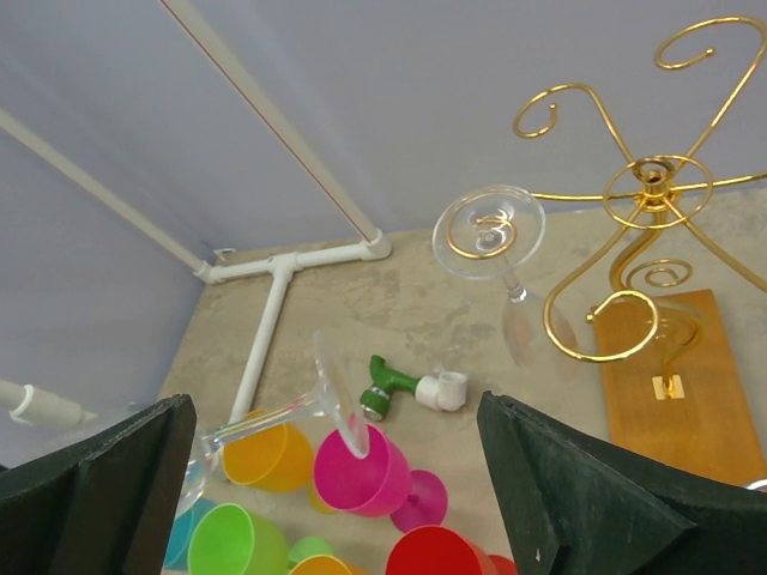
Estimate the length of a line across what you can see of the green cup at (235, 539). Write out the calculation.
Physical span ≈ 9.5 cm
Endpoints: (192, 539), (284, 539)
Apparent span = 284 - 192 = 92 px
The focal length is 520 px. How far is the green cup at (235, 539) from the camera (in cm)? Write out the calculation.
Depth = focal length × physical span / apparent span = 520 × 9.5 / 92 = 53.7 cm
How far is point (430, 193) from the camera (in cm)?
76.6
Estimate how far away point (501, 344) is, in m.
0.660
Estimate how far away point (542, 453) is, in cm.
10.2
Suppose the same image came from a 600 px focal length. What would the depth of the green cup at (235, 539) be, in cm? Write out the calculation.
Depth = focal length × physical span / apparent span = 600 × 9.5 / 92 = 62.0 cm
